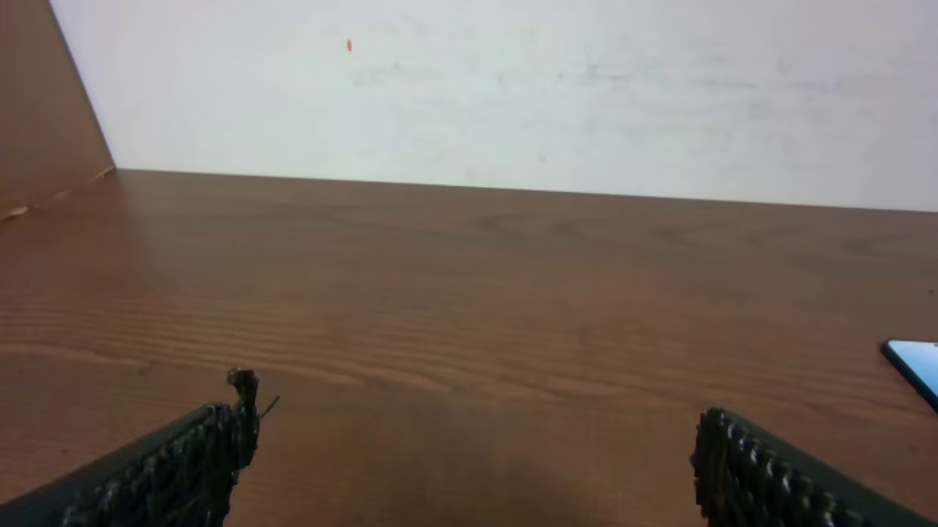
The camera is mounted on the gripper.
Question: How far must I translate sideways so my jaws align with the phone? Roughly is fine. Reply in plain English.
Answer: It comes to 325 millimetres right.

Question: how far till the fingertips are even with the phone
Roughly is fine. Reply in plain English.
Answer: 212 millimetres forward.

